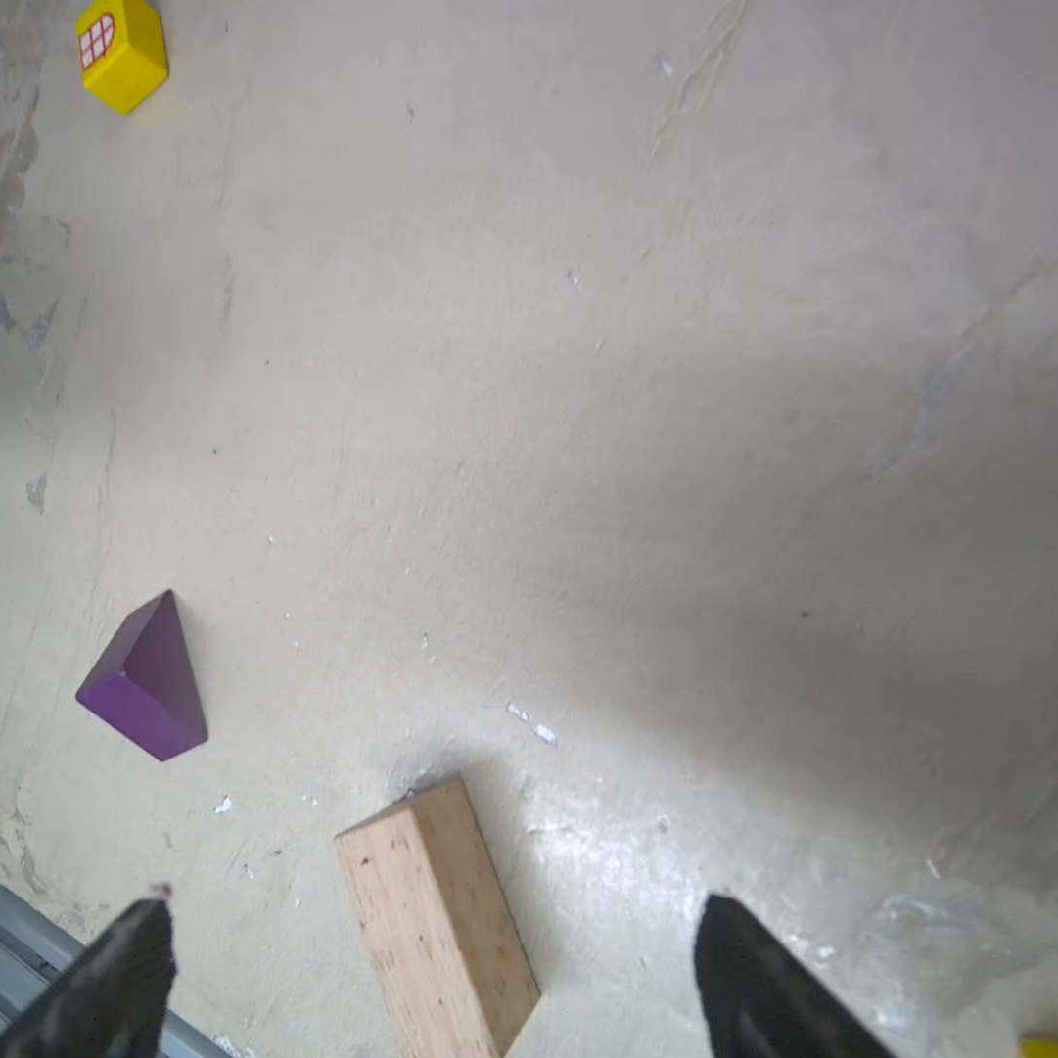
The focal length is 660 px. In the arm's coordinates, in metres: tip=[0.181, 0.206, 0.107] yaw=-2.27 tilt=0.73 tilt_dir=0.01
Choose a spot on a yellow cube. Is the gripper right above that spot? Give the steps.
Yellow cube: pixel (121, 31)
Spot straight below the gripper: (607, 787)
Error right in the image ≈ -0.172 m
Error up in the image ≈ 0.251 m
Image right, in the arm's axes = (cos(yaw), sin(yaw)) = (cos(-2.27), sin(-2.27)) = (-0.644, -0.765)
Image up, in the arm's axes = (-sin(yaw), cos(yaw)) = (0.765, -0.644)
Move = error right · image right + error up · image up = -0.172 · (-0.644, -0.765) + 0.251 · (0.765, -0.644) = (0.303, -0.030) m
New position = tip + move = (0.181, 0.206) + (0.303, -0.030) = (0.484, 0.176) m
Length of the move = √(0.303² + (-0.030)²) = 0.304 m
Lined up (within 0.02 m)? 0.304 ≥ 0.02, so no
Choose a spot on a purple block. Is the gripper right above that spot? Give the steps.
Purple block: pixel (141, 684)
Spot straight below the gripper: (607, 787)
Error right in the image ≈ -0.158 m
Error up in the image ≈ 0.021 m
Image right, in the arm's axes = (cos(yaw), sin(yaw)) = (cos(-2.27), sin(-2.27)) = (-0.644, -0.765)
Image up, in the arm's axes = (-sin(yaw), cos(yaw)) = (0.765, -0.644)
Move = error right · image right + error up · image up = -0.158 · (-0.644, -0.765) + 0.021 · (0.765, -0.644) = (0.118, 0.107) m
New position = tip + move = (0.181, 0.206) + (0.118, 0.107) = (0.299, 0.313) m
Length of the move = √(0.118² + 0.107²) = 0.159 m
Lined up (within 0.02 m)? 0.159 ≥ 0.02, so no
